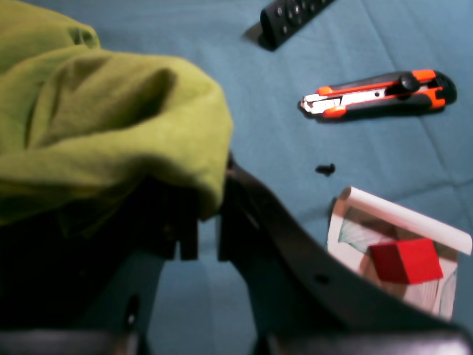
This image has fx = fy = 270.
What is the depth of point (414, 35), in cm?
30.0
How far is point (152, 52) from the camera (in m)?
0.262
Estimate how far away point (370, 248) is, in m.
0.227
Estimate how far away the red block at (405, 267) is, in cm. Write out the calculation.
Real span ≈ 3.2 cm
Edge pixels: (402, 240), (408, 284)
Span in the image = √((408 - 402)² + (284 - 240)²) = 44 px
Distance from the camera = focal length · real span / span in the image = 270 · 3.2 / 44 = 19.6 cm
